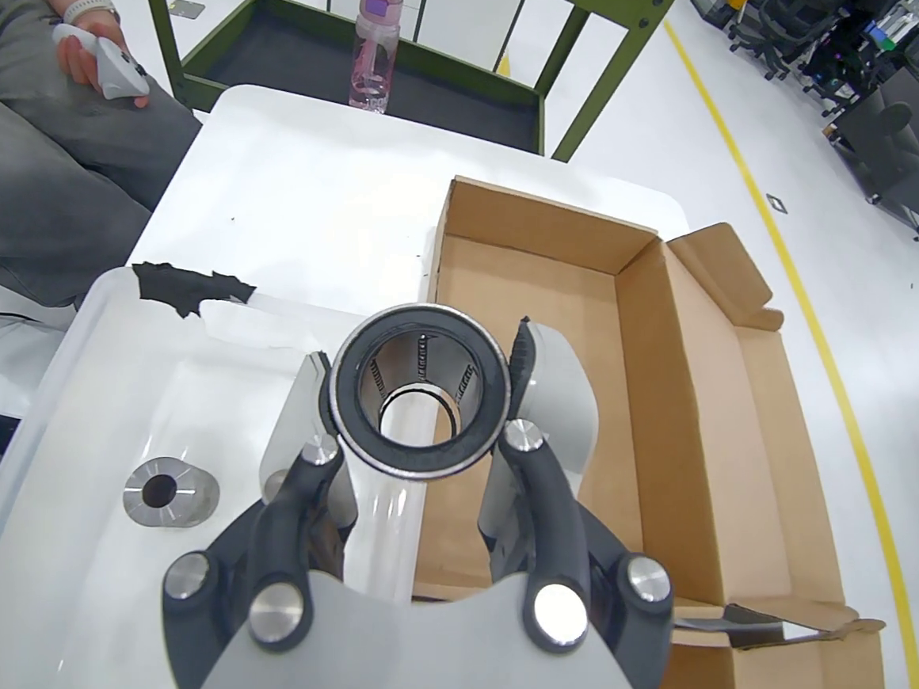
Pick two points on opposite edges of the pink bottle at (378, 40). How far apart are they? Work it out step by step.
True size ~ 7.3 cm
Edge pixels: (355, 38), (397, 43)
Size in the image = sqrt((397 - 355)**2 + (43 - 38)**2) = 42 px
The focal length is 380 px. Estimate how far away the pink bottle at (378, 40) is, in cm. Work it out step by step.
Depth = focal length * true size / size in the image = 380 * 7.3 / 42 = 66.0 cm
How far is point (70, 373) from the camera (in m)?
0.186
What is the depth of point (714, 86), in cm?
234.5
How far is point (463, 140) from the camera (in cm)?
46.4
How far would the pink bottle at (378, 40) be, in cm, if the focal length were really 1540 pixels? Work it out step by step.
Depth = focal length * true size / size in the image = 1540 * 7.3 / 42 = 267.7 cm
